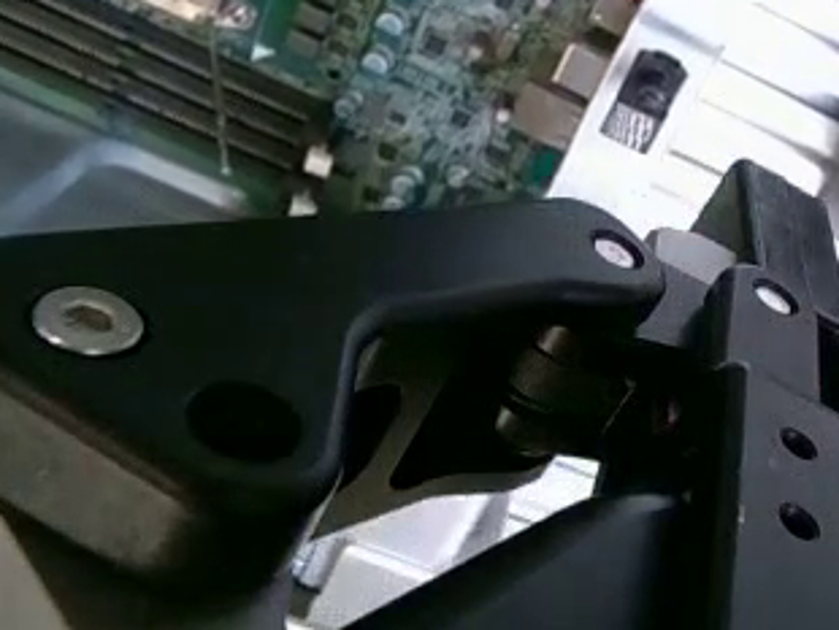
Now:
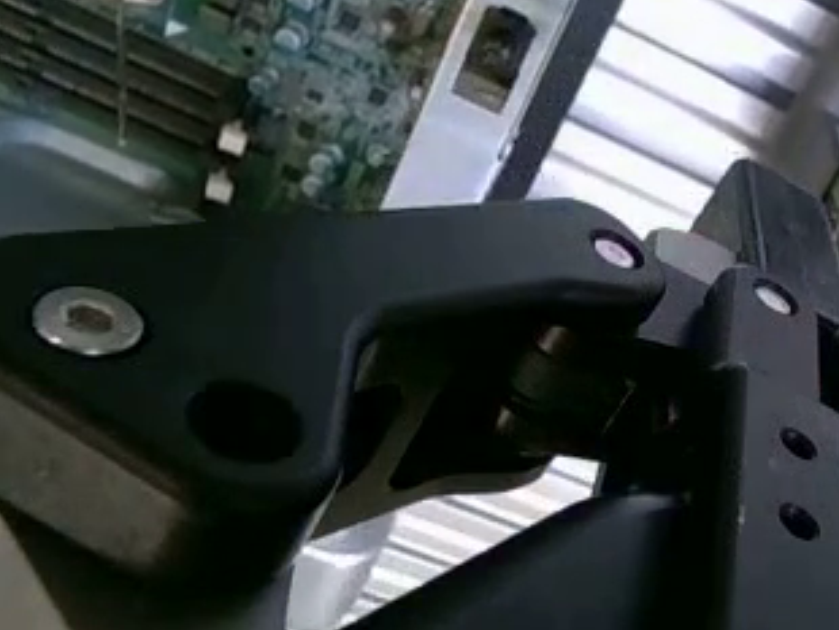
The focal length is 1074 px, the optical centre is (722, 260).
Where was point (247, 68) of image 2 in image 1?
[332, 91]
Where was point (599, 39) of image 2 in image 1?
hidden
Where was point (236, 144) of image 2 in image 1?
[322, 167]
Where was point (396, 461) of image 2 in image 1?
on the gripper
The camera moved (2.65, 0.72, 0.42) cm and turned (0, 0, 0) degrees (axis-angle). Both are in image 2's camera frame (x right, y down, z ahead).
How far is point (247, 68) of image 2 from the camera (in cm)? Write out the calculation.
In image 1: (332, 91)
Lens distortion: small
Without the rotation = (332, 91) rotated by (0, 0, 0) degrees = (332, 91)
Shift in x = 332 − 247 = 85 px
Pixels from centre = 332 − 722 = -390 px
Depth = (focal length × move right − pixels from centre × move ahead) ÷ shift = (1074 × 2.65 − (-390) × 0.42) ÷ 85 = (2846.1 − (-163.8)) ÷ 85 = 3009.9 ÷ 85 = 35.4 cm
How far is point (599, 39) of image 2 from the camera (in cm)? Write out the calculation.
In image 1: hidden, so can't triangulate
Depth by eye ≈ 34.7 cm
